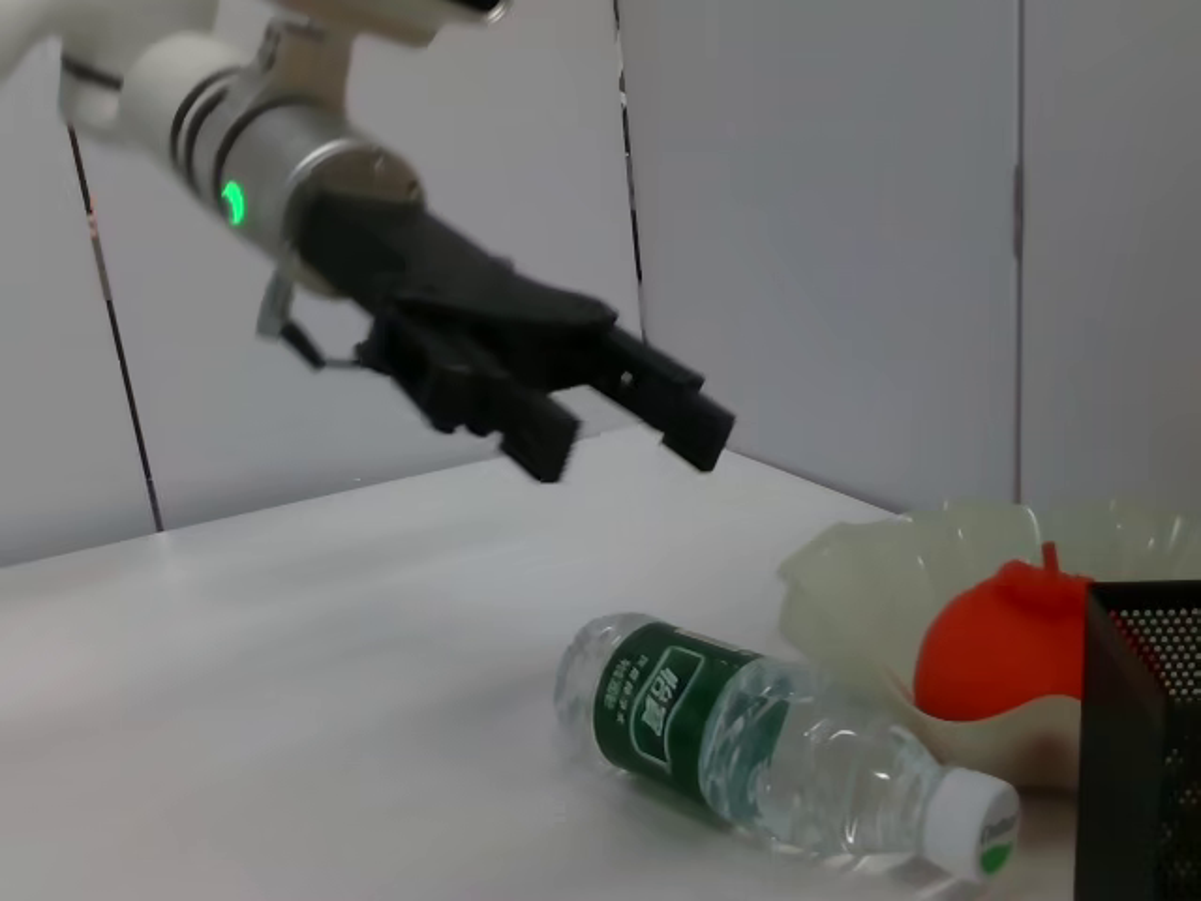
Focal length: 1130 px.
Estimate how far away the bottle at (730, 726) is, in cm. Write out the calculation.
Real size: about 17.8 cm
Edge pixels: (568, 649), (1009, 859)
Size in pixels = sqrt((1009 - 568)^2 + (859 - 649)^2) = 488 px
Depth = focal length * real size / size in pixels = 1130 * 17.8 / 488 = 41.2 cm
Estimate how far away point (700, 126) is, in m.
0.83
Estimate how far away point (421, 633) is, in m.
0.62
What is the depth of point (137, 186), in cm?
80.5
